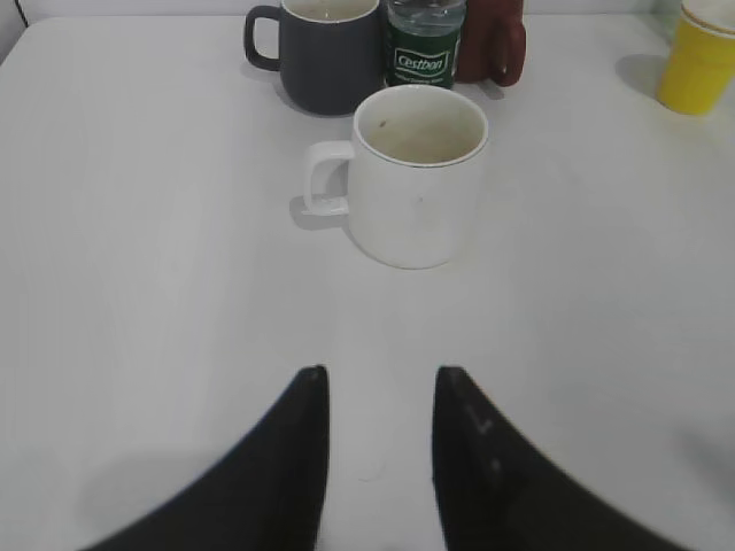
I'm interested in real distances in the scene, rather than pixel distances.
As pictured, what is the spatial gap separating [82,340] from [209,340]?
73 mm

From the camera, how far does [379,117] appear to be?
36.7 cm

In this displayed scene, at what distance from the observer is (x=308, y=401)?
0.099 metres

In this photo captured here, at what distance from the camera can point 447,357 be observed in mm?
326

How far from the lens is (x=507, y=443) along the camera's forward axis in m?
0.086

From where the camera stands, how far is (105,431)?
0.962 feet

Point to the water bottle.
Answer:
(424, 47)

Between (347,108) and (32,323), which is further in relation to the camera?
(347,108)

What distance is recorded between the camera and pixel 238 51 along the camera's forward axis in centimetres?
55.1

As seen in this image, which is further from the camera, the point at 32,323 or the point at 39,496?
the point at 32,323

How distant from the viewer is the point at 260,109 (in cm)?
48.8

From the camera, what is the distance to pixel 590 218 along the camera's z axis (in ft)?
1.328

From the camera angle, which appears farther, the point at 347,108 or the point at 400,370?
the point at 347,108

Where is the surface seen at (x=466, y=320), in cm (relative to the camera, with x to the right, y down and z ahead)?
(6.0, 3.9, 34.3)

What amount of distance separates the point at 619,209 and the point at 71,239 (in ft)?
1.254

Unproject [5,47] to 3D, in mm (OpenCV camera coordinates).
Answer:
(-363, -208, 569)

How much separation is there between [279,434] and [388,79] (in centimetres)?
42.2

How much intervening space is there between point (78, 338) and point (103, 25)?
0.387 metres
